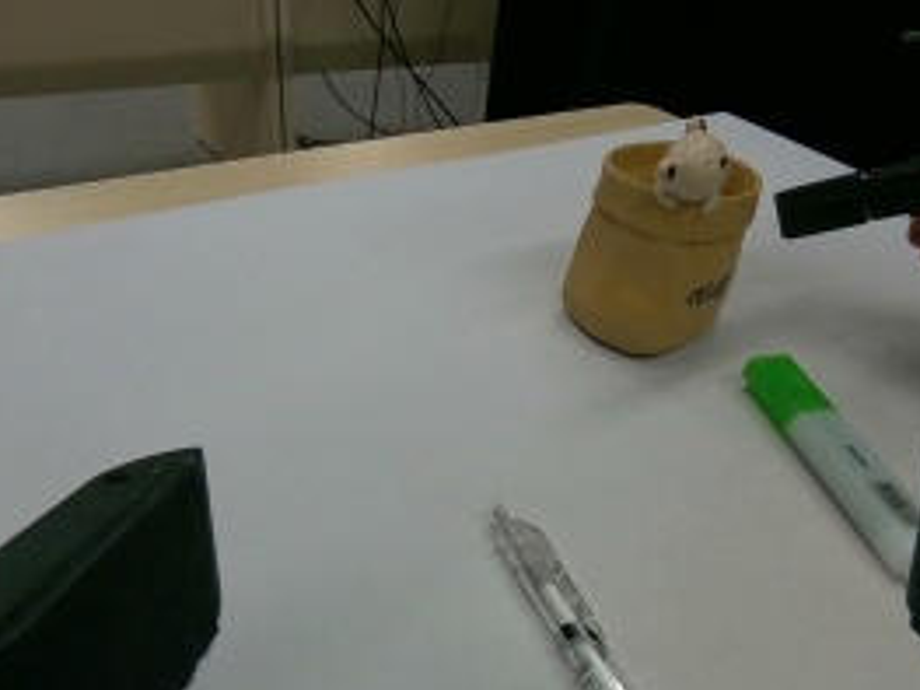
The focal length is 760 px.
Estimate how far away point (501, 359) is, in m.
0.344
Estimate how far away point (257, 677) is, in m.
0.209
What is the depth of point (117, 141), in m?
2.053
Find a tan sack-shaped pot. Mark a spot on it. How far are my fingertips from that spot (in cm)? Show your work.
Where the fingertips would meet: pixel (572, 464), depth ≈ 11.2 cm
Tan sack-shaped pot: pixel (655, 257), depth ≈ 32.5 cm
Ahead = object depth − fingertip depth = 32.5 − 11.2 = 21.3 cm
Right of the fingertips ≈ 5.6 cm
Down from the fingertips ≈ -7.6 cm
Distance = √(ahead² + right² + down²) = √(21.3² + 5.6² + (-7.6)²) = 23.3 cm
